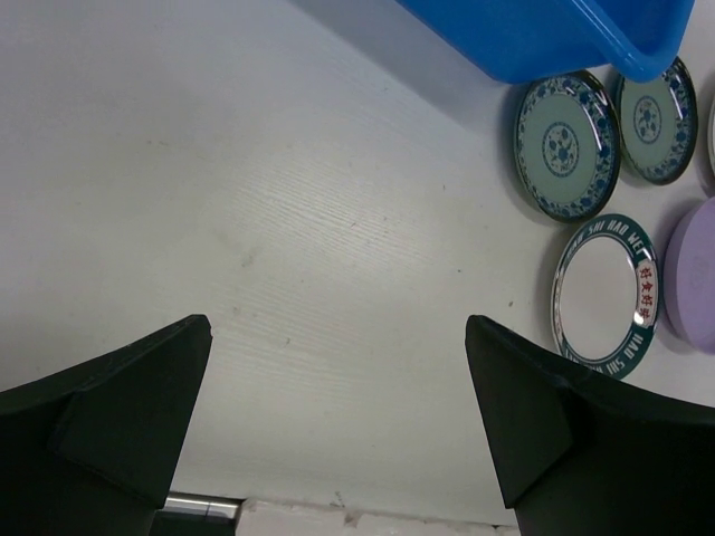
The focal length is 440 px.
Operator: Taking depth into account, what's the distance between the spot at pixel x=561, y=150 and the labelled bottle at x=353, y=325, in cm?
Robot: not visible
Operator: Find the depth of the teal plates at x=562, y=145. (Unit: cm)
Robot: 42.2
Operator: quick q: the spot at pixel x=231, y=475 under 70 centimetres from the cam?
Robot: yes
